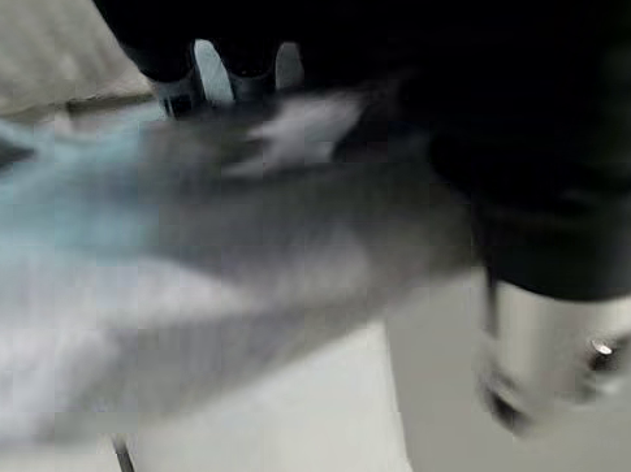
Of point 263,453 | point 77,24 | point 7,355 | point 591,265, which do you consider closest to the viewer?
point 591,265

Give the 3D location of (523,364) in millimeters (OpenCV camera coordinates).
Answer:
(40, 25, 78)

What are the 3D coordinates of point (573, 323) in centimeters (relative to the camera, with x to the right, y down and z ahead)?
(4.2, 1.4, 6.7)

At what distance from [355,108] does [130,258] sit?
0.191 feet

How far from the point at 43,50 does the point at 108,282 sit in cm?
39.0

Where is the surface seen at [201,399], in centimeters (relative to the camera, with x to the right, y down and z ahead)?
(-2.8, 3.9, 9.6)

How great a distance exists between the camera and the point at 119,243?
85 millimetres

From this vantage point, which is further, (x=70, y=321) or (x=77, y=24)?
(x=77, y=24)

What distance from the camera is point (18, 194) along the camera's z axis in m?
0.087

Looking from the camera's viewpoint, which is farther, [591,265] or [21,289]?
[21,289]

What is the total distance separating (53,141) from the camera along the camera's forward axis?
9.8 cm

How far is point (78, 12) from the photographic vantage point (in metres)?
0.369

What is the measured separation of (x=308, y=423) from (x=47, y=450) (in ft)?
1.499

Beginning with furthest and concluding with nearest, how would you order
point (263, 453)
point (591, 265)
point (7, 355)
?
point (263, 453)
point (7, 355)
point (591, 265)

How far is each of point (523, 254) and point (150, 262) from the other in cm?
7.1

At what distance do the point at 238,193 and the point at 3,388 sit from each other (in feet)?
0.201

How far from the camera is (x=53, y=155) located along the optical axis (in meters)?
0.091

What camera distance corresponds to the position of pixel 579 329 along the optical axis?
0.067 meters

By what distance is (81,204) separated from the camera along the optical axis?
0.086m

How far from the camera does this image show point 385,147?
0.090 meters

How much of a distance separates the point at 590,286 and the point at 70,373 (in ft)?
0.318

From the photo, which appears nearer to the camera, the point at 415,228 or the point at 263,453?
the point at 415,228

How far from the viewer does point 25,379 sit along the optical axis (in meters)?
0.081
